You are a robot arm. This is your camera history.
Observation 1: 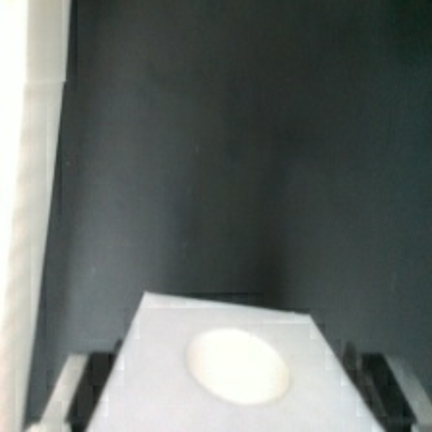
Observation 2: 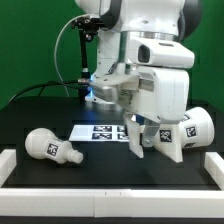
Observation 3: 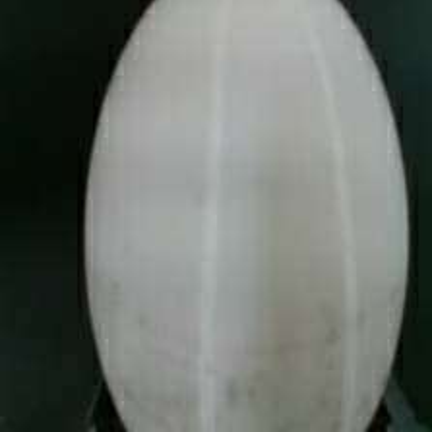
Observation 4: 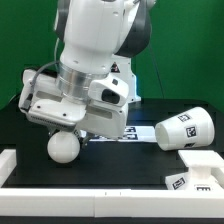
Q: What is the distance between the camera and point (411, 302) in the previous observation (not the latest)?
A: About 14.5 centimeters
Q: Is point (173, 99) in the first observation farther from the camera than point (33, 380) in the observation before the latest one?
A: Yes
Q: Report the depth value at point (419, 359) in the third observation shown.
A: About 16.1 centimeters
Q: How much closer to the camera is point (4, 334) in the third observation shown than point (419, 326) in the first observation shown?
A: 5.8 centimeters
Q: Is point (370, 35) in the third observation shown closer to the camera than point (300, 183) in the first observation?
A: Yes
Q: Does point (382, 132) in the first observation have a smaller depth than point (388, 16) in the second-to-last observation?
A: No
